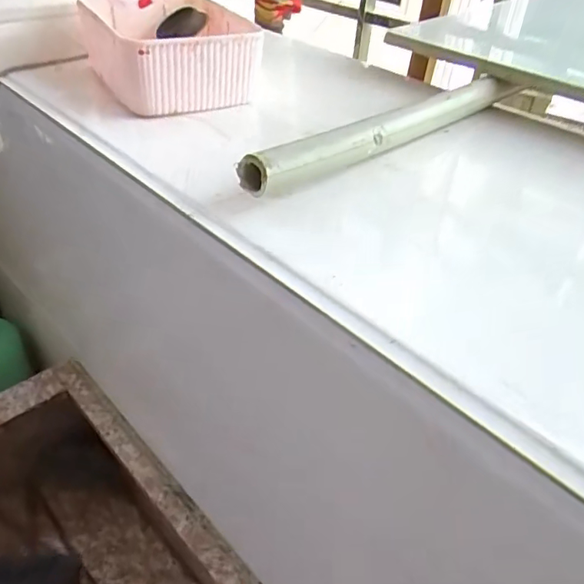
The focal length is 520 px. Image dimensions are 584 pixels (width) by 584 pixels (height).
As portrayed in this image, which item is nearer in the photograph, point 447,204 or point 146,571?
point 447,204

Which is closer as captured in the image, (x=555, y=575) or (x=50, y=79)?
(x=555, y=575)

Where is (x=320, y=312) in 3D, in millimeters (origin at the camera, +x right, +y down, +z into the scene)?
(11, 8, 203)

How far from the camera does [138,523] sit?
0.564m

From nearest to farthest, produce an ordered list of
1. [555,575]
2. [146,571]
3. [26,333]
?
[555,575] < [146,571] < [26,333]

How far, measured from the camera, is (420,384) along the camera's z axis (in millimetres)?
178

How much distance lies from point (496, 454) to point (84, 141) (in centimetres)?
27.1

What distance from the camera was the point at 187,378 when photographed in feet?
1.133

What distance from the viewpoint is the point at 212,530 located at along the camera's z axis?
432mm

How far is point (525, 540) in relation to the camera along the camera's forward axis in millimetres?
172

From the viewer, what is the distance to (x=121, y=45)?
301 mm

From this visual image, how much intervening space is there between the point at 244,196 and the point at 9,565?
1.359 feet

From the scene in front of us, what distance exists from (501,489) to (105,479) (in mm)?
500

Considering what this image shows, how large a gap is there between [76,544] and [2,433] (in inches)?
5.33

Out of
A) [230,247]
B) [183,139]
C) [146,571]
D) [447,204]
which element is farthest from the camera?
[146,571]

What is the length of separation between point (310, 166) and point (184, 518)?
13.03 inches

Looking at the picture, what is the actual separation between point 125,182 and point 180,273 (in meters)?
0.058

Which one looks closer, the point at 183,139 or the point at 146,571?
the point at 183,139

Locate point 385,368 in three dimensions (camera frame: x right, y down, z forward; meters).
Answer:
(0.034, 0.028, 0.189)

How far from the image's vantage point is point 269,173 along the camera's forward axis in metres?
0.233

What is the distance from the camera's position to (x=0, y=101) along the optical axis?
777 millimetres

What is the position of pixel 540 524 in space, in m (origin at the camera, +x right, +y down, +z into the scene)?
(0.079, 0.074, 0.164)

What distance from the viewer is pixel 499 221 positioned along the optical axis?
36.7 cm
